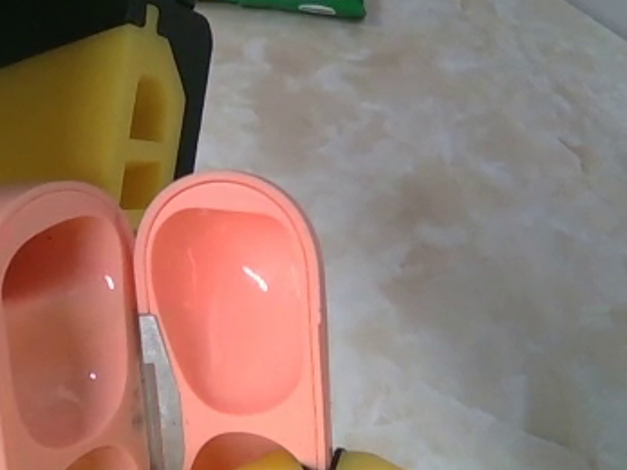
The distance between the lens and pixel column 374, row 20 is 46.7 cm.
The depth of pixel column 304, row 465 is 8.5 cm.
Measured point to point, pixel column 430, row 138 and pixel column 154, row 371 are 33.5 cm apart.
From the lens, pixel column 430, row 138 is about 40.3 cm away.
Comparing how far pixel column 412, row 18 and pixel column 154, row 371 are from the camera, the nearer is pixel column 154, row 371.
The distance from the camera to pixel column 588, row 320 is 33.4 cm.
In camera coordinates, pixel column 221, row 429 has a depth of 8.7 cm.
